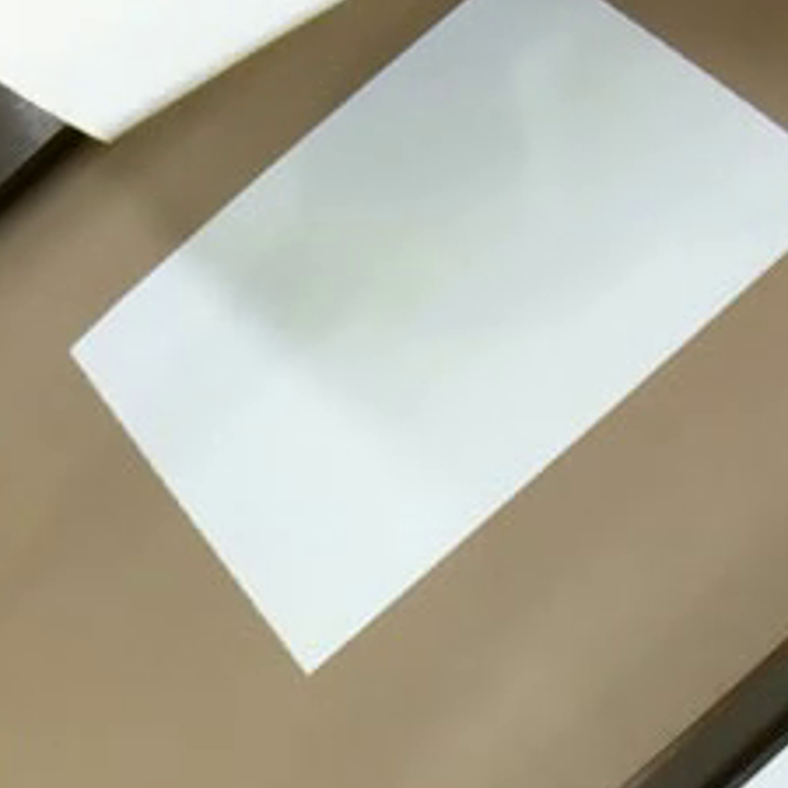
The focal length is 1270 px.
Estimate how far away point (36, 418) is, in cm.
57.5
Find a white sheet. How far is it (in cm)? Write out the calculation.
Location: (516, 222)
Endpoints: (186, 513), (692, 66)
Span in the image = √((692 - 186)² + (513 - 66)²) = 675 px
True span ≈ 29.6 cm
Distance = focal length × true span / span in the image = 1270 × 29.6 / 675 = 55.7 cm
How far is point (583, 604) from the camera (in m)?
0.464
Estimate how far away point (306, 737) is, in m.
0.482
